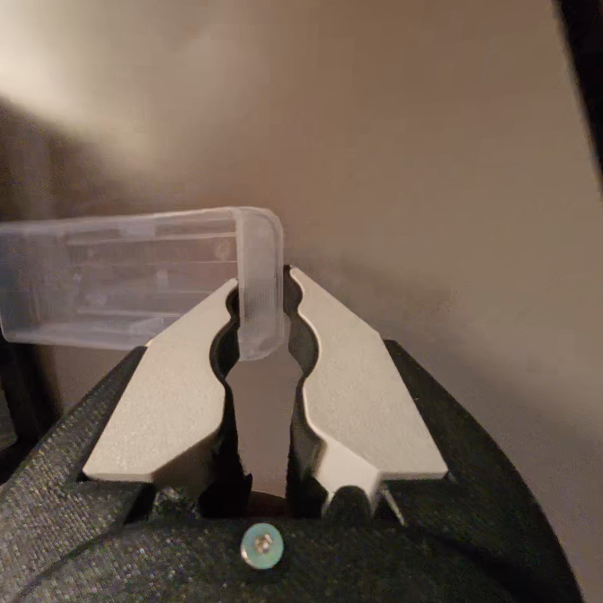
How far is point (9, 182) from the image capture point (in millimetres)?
207

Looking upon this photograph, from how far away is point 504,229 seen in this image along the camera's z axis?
17.5cm

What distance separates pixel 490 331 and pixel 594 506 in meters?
0.095

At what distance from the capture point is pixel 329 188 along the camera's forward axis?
183 millimetres

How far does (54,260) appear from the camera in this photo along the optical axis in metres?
0.198

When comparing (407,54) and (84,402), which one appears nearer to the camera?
(84,402)

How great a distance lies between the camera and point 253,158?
187mm

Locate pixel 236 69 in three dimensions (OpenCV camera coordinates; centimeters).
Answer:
(-3.6, -12.2, 18.4)

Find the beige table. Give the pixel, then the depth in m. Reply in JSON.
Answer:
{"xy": [340, 81], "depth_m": 0.179}

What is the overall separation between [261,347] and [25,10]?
0.256 meters

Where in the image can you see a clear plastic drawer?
(118, 281)

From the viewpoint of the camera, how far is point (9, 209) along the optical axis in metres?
0.208

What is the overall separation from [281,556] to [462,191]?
17.3 cm

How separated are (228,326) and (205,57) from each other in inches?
6.53

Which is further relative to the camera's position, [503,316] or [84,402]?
[503,316]

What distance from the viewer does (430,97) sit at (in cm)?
17.4

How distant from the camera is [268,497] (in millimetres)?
197

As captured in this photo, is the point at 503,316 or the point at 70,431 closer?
the point at 70,431

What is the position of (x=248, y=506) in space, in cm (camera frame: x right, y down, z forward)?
(-3.3, 12.3, 19.9)
